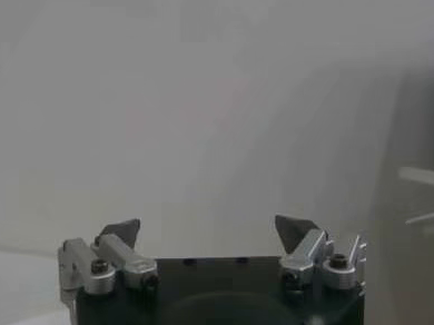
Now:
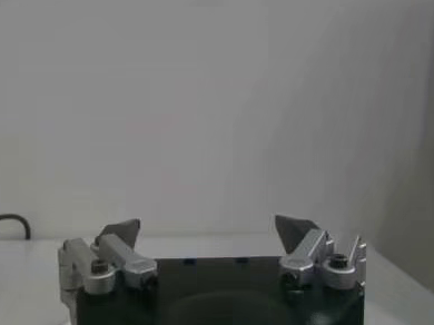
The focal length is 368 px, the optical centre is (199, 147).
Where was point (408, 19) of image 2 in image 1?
[376, 83]
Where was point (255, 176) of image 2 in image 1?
[207, 211]
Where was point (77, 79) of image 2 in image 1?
[37, 75]
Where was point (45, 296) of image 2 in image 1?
out of view
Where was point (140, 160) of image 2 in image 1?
[89, 174]
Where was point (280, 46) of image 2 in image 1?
[254, 84]
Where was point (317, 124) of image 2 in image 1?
[278, 168]
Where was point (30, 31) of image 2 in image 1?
out of view
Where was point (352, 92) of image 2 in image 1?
[315, 143]
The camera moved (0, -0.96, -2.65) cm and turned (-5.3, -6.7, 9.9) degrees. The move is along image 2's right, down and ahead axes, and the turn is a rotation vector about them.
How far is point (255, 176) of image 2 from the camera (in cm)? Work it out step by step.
Same point in image 1: (207, 211)
Lens distortion: small
Corrected for the turn = (207, 211) rotated by (5.3, 6.7, -9.9) degrees = (258, 171)
Parallax in y = 171 - 176 = -5 px, too small to triangulate
Depth ≈ 56.5 cm
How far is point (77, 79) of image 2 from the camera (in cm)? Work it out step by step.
Same point in image 1: (37, 75)
Lens distortion: small
Corrected for the turn = (37, 75) rotated by (5.3, 6.7, -9.9) degrees = (71, 68)
Parallax in y = 68 - 79 = -11 px
Pixels from centre = 68 - 147 = -79 px
Depth = (focal length * move down - pixels from centre * move ahead) / parallax = (368 * (-0.96) - (-79) * (-2.65)) / (-11) = (-353.28 - 209.35) / (-11) = -562.63 / (-11) = 51.1 cm
